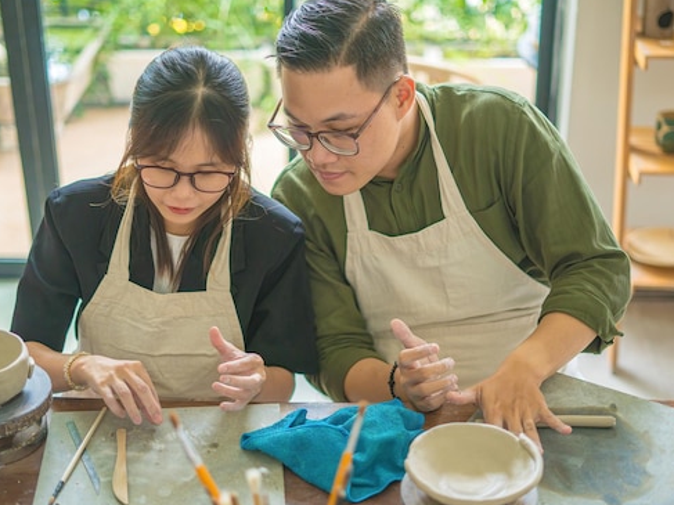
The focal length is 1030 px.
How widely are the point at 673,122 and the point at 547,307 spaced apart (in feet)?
5.40

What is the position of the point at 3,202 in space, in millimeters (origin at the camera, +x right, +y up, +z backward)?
(-1355, 202, -4204)

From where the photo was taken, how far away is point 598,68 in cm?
362

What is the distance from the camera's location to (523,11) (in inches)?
159

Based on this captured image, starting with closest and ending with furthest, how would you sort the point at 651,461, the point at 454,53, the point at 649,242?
the point at 651,461 < the point at 649,242 < the point at 454,53

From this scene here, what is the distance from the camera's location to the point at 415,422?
69.1 inches

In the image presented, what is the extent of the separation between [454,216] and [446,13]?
2239 millimetres

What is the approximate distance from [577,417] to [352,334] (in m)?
0.54

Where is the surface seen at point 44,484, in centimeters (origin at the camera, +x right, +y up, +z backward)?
(-46, -36, -162)

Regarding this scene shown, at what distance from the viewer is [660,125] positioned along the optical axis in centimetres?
343

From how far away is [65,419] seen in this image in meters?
1.79

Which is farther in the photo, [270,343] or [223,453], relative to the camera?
[270,343]

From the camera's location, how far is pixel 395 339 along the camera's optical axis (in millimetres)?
2211

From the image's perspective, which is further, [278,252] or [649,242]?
[649,242]

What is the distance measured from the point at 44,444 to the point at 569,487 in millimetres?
857

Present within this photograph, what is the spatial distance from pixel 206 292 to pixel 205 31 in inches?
92.3

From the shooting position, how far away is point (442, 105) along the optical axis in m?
2.20

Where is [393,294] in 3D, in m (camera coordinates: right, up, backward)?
(0.12, -0.09, -2.20)

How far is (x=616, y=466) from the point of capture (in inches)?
64.9

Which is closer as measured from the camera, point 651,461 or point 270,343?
point 651,461

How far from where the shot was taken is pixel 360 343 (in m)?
2.11

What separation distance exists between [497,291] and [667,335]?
1723 mm

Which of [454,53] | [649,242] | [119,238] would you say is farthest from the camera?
[454,53]
